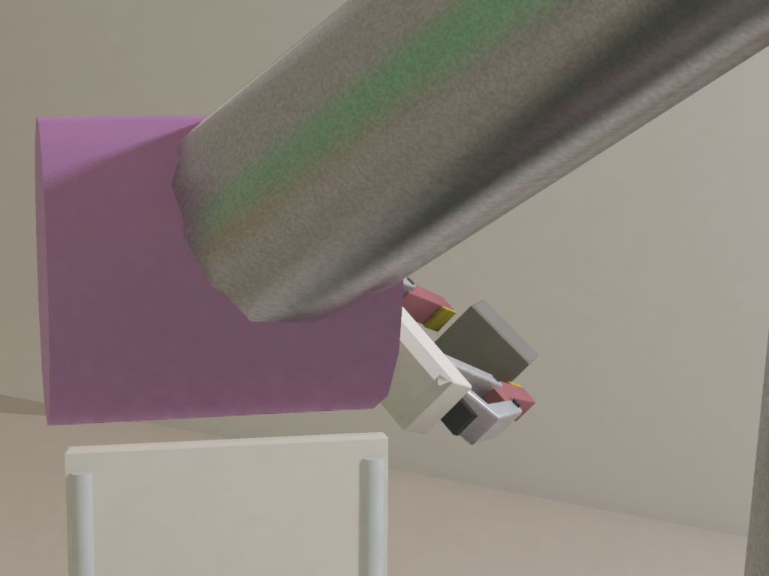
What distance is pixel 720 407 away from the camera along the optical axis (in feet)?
14.528

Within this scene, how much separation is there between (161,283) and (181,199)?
2.7 centimetres

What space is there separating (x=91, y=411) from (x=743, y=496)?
4.064 m

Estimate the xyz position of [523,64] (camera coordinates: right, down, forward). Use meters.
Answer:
(0.036, -0.058, 0.432)

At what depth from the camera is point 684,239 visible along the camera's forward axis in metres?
4.416

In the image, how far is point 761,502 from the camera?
0.426 meters

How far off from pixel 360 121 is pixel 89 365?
123mm

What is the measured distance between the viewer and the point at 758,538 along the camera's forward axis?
0.429m

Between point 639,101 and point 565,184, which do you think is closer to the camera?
point 639,101

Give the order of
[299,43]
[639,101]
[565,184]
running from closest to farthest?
[639,101], [299,43], [565,184]

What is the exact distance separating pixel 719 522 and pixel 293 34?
1.906 m

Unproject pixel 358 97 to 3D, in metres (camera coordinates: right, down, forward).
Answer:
(-0.007, -0.053, 0.464)

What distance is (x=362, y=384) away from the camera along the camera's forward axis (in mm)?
551

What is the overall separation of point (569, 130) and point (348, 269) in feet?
0.294

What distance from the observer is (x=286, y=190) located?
0.488 m

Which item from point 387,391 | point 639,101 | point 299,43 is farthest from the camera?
point 387,391

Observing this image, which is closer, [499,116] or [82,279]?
[499,116]

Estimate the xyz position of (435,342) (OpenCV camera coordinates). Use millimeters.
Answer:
(24, 26, 788)

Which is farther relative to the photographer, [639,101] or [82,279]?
[82,279]

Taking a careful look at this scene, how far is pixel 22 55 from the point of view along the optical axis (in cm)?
565.5

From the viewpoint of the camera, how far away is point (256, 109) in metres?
0.497

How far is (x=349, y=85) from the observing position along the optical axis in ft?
1.531

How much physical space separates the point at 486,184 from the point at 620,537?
4069 mm
